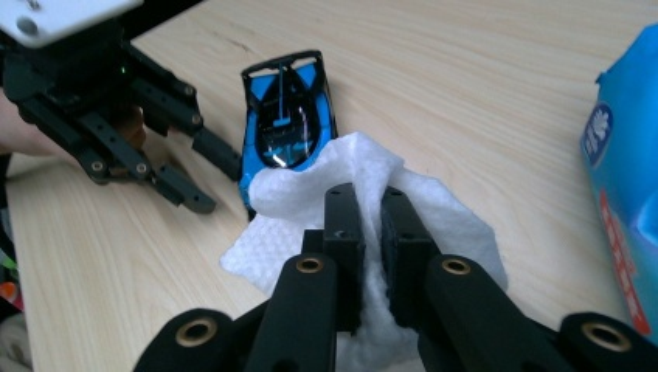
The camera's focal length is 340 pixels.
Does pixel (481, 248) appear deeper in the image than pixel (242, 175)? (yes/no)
no
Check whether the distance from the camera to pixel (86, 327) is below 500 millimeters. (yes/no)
yes
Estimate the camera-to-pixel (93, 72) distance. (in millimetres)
195
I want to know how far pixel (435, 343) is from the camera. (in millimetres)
64
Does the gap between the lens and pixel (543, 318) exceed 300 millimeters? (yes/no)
no
